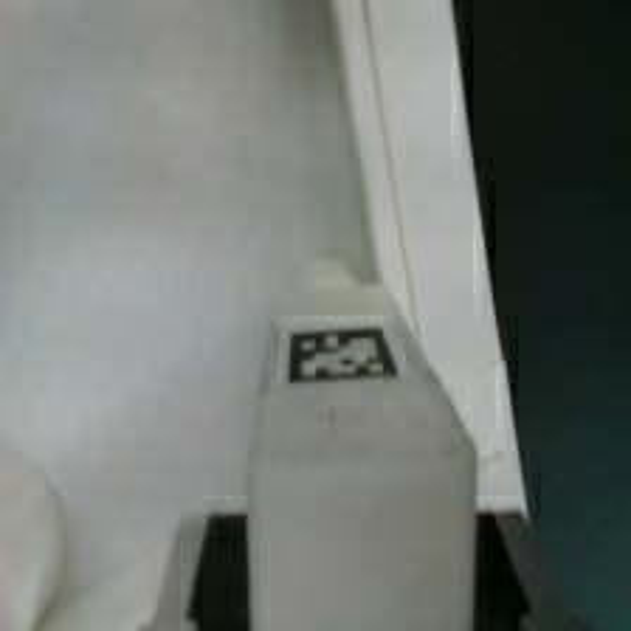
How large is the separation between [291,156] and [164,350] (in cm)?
5.7

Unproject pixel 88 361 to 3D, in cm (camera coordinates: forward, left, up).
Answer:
(15.1, 7.8, -1.0)

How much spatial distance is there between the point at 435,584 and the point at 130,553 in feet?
0.433

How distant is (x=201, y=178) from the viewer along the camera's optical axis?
0.474ft

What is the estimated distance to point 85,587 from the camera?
6.33 inches

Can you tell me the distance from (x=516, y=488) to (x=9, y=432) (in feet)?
0.545

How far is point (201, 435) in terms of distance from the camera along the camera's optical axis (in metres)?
0.155

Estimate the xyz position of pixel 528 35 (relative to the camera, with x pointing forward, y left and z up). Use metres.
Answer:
(0.142, -0.066, 0.049)

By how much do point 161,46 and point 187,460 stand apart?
78 mm

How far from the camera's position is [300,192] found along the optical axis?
0.146 meters

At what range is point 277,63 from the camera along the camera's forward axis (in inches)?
5.54

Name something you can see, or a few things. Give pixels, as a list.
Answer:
- short white tagged plastic leg [353,452]

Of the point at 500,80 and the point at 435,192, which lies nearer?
the point at 435,192

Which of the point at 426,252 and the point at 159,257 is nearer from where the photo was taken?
the point at 426,252

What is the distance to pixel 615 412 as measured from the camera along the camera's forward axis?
0.517ft

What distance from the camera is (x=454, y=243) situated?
122 mm

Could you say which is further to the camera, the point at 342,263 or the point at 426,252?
the point at 342,263

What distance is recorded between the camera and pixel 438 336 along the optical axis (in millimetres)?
125
